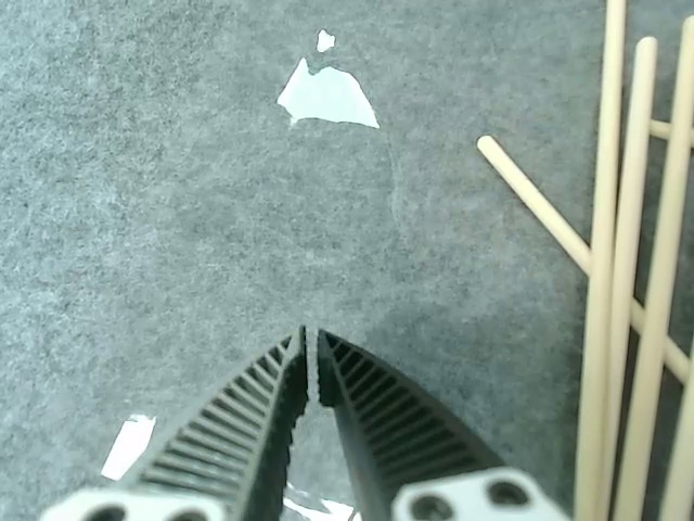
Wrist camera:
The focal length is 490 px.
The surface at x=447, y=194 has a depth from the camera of 16.5 cm.
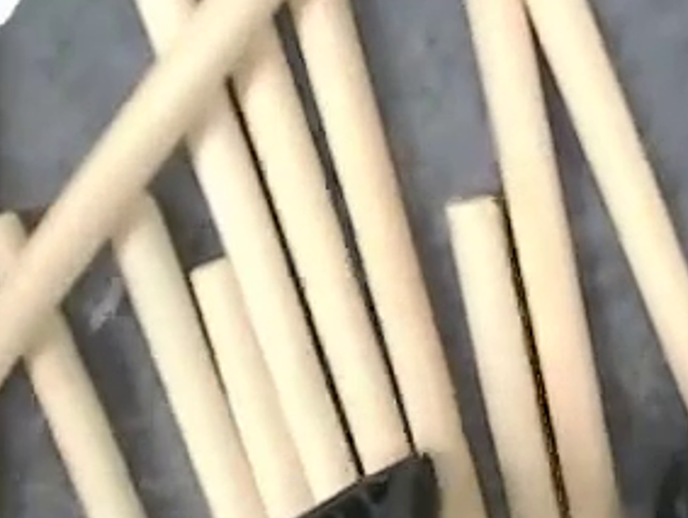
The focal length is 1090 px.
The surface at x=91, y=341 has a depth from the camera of 12.6 cm.
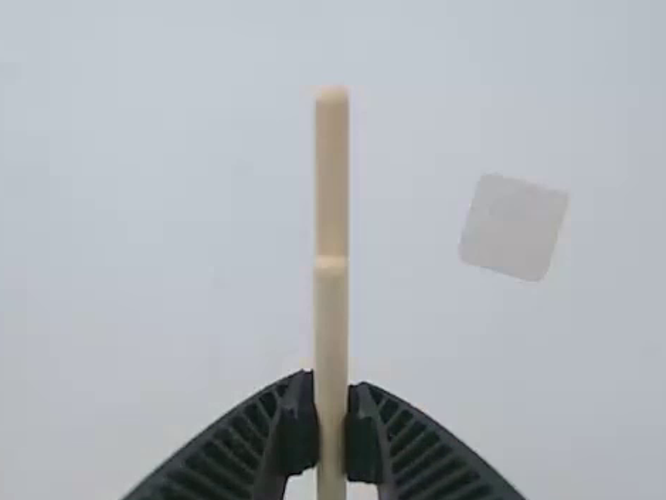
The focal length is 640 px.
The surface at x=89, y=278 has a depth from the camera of 46.6 cm.
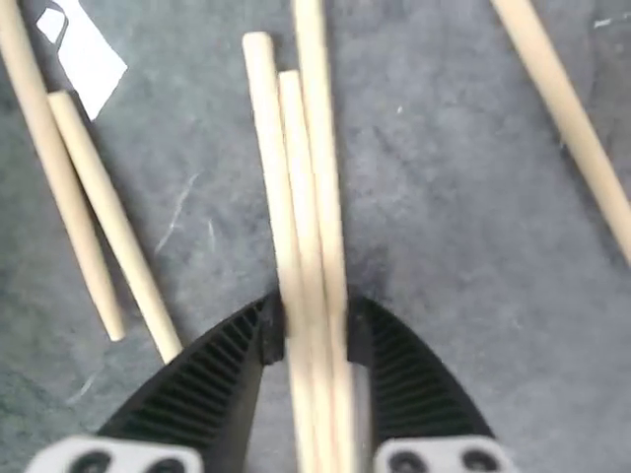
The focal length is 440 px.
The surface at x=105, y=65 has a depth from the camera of 8.8 cm.
